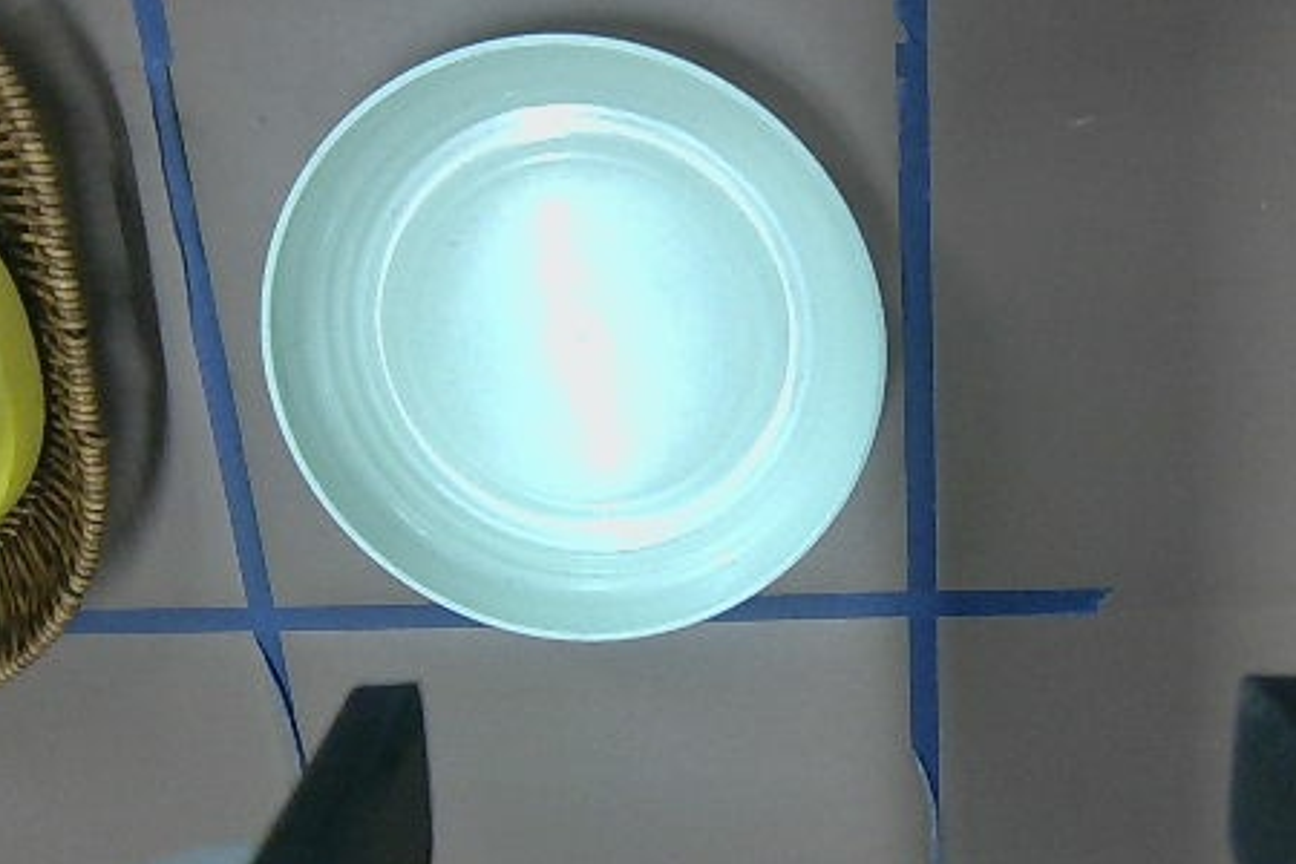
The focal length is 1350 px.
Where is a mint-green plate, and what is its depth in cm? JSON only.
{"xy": [571, 335], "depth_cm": 43.7}
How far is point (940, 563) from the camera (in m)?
0.46
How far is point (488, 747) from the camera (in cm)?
49.9
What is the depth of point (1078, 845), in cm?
49.4
